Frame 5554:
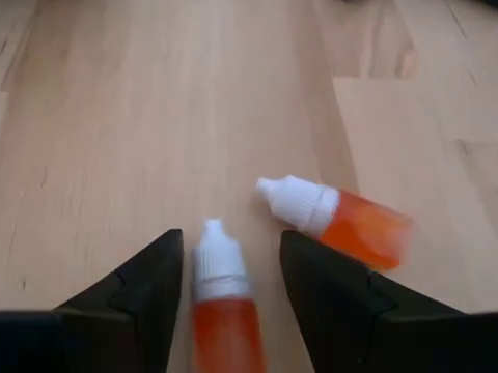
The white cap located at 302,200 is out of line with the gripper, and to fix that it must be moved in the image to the left.
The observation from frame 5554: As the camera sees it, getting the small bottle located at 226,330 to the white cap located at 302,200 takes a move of 0.026 m right, 0.035 m up and 0.018 m forward.
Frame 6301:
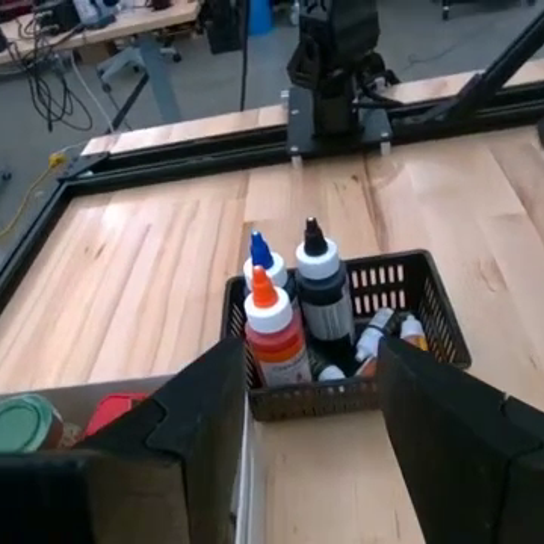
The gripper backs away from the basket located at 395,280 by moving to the left.
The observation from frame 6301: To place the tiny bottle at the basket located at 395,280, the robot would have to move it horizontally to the right in the image.
